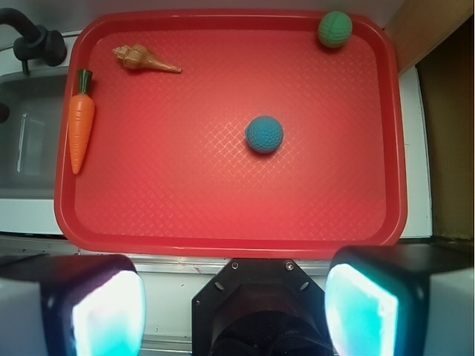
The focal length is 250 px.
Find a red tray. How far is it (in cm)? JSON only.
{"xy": [185, 207], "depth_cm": 28.9}
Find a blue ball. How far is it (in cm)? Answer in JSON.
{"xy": [264, 134], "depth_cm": 26.3}
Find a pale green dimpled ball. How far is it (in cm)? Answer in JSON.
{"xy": [335, 30], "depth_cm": 28.4}
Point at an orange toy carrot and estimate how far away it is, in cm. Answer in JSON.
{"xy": [81, 122], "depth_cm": 28.6}
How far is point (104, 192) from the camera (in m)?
0.29
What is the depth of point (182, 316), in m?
0.28
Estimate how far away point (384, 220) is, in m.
0.28
